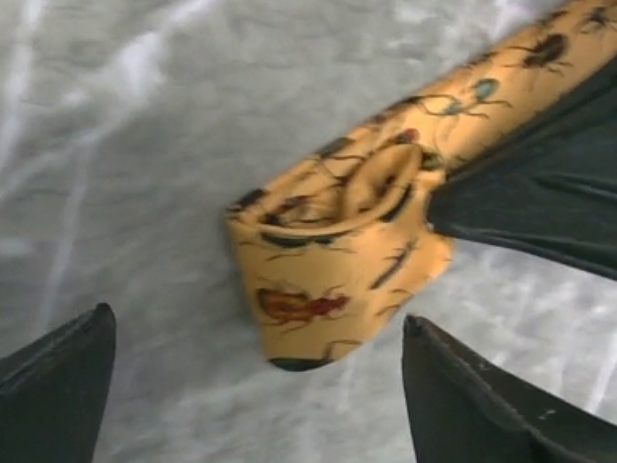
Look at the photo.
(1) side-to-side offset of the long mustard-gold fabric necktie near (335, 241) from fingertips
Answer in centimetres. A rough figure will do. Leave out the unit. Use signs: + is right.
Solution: +2
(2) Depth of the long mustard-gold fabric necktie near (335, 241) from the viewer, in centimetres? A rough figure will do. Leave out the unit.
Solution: 17
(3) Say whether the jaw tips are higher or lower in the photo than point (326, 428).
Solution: higher
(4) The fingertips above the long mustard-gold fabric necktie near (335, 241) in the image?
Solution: no
